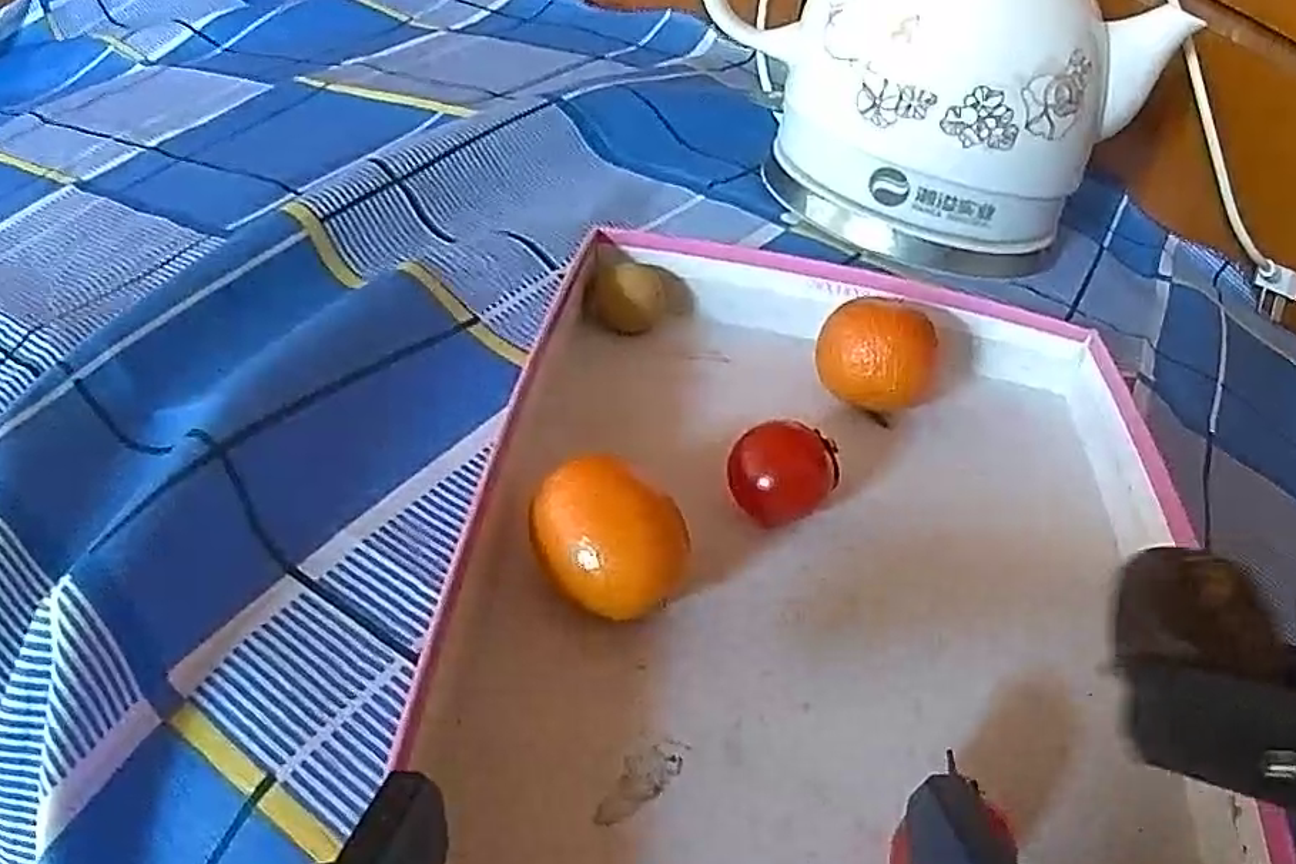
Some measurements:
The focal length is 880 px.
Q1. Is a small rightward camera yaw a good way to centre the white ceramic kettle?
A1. yes

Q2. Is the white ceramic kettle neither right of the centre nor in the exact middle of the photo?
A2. no

